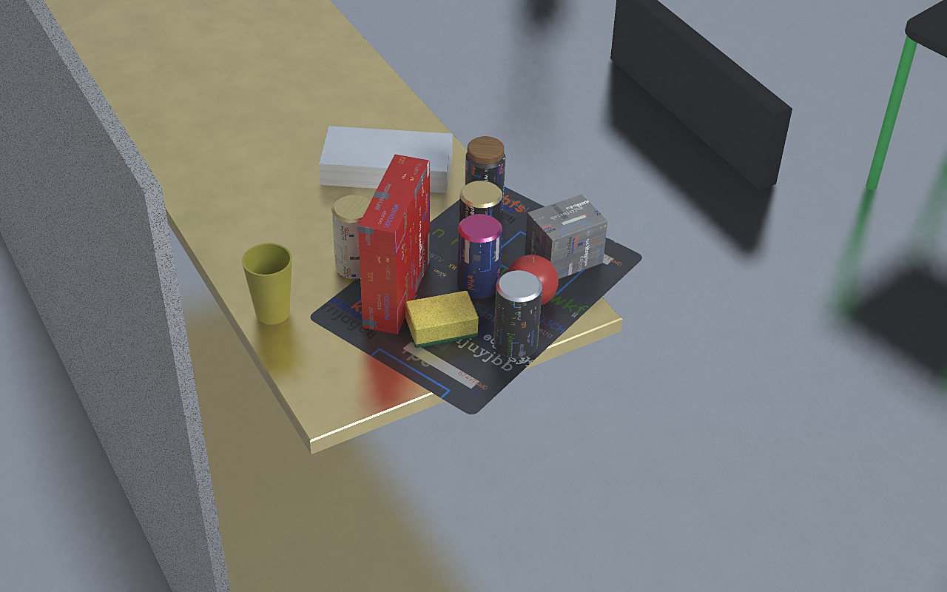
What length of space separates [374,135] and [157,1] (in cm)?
68.2

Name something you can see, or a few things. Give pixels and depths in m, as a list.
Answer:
- box (394,243): 1.931 m

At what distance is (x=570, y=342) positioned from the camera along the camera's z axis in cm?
206.0

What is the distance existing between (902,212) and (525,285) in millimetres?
1678

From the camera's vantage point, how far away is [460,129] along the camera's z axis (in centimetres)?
353.2

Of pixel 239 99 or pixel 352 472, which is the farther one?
pixel 352 472

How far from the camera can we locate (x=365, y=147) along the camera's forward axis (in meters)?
2.32

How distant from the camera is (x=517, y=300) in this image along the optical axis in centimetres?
193.9

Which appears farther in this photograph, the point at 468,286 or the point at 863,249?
the point at 863,249

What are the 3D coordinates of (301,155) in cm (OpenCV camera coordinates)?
(-29.8, -24.4, 237.4)

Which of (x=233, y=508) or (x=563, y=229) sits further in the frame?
(x=233, y=508)

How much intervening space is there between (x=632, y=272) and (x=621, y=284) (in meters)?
0.05

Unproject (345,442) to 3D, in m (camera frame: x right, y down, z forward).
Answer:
(-0.257, 0.293, 2.745)

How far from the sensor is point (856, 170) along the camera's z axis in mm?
3438

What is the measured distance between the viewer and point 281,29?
266.9cm

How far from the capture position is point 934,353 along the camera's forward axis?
9.728 ft

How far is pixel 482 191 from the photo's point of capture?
6.937 feet

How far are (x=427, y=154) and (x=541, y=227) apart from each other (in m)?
0.30
